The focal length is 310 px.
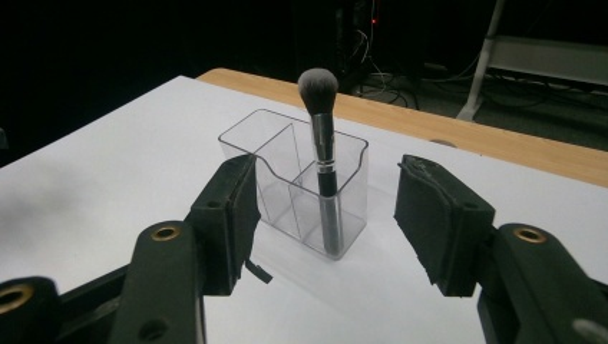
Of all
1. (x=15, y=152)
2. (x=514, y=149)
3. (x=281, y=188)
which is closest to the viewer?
(x=281, y=188)

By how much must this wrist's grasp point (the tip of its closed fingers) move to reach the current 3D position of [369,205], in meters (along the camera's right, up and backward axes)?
(0.062, -0.030, -0.224)

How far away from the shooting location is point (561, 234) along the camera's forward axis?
0.941 ft

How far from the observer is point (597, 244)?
0.276m

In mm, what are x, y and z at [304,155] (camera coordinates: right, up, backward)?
(1, 16, -318)

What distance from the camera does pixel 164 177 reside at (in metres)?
0.420

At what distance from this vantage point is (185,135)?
0.492 metres

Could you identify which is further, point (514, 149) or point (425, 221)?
point (514, 149)

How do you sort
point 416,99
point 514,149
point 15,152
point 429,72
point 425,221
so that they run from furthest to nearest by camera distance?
point 429,72
point 416,99
point 15,152
point 514,149
point 425,221

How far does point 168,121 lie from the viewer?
53.2cm

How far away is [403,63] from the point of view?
1791 millimetres

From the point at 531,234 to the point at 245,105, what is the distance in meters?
0.511

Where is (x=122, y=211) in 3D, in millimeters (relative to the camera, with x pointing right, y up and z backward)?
(-221, -49, -379)

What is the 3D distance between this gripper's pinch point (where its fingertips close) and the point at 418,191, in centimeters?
3.3

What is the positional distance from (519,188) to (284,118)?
10.25 inches

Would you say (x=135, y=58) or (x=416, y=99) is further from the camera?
(x=416, y=99)

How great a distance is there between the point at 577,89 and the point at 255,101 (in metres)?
1.889

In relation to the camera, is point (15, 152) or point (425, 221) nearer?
point (425, 221)

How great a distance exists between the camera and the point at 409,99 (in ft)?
5.846

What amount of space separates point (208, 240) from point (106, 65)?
113.6cm

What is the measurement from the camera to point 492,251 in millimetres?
72

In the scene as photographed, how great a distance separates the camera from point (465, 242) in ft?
0.247

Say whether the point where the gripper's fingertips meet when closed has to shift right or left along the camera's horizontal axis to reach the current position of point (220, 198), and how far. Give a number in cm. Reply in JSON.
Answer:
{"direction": "left", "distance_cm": 3.0}

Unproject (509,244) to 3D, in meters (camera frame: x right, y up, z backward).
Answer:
(0.043, -0.015, -0.065)

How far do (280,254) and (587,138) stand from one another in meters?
1.685

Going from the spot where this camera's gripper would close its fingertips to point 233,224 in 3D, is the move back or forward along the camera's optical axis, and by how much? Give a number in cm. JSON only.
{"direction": "back", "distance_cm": 3.5}

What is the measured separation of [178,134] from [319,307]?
0.361 metres
